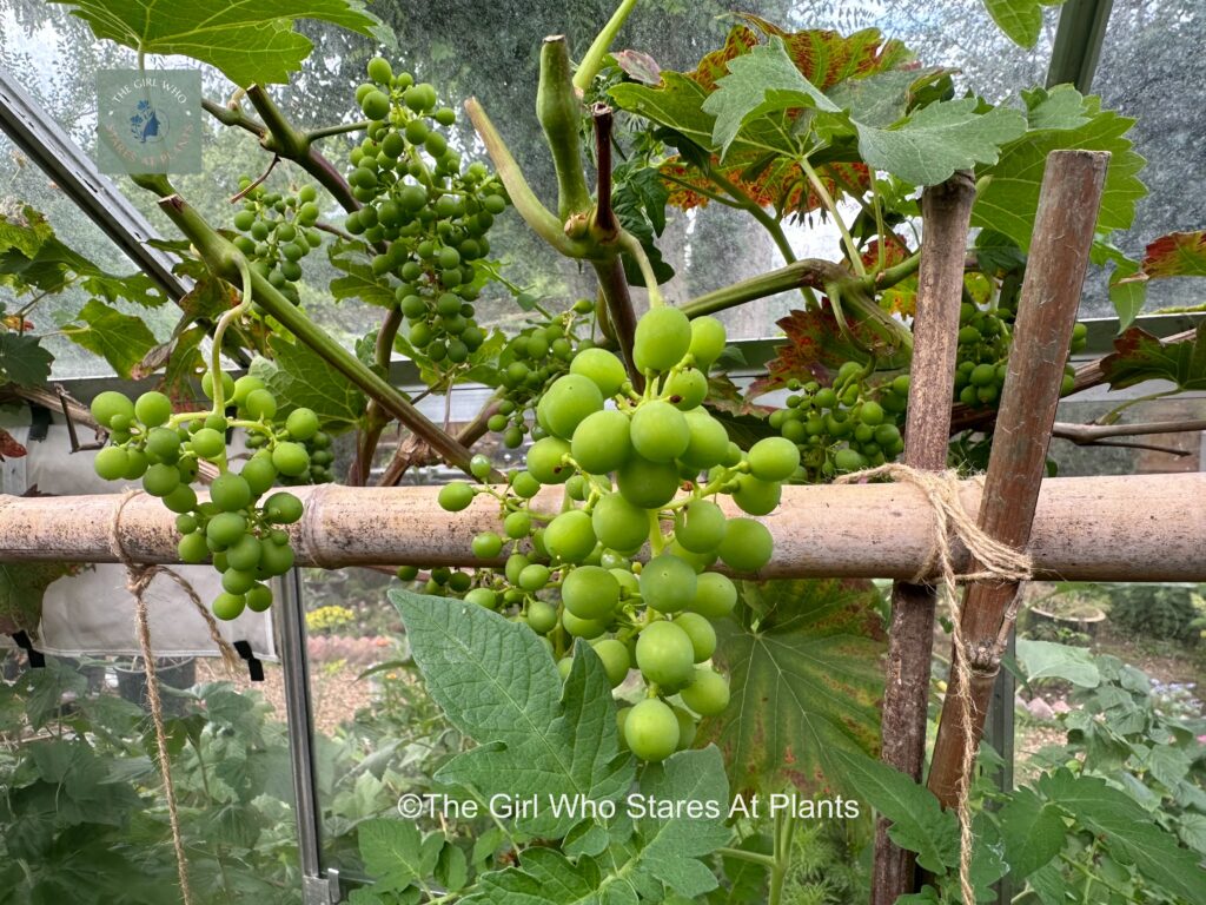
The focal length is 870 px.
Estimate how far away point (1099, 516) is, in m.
0.305
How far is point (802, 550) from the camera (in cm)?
32.6
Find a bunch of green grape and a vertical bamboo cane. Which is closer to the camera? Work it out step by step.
Bunch of green grape: at (627, 516), depth ≈ 23.8 cm
Vertical bamboo cane: at (1025, 425), depth ≈ 29.3 cm
Depths: 23.8 < 29.3
Closer to the camera: bunch of green grape
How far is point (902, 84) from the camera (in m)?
0.374
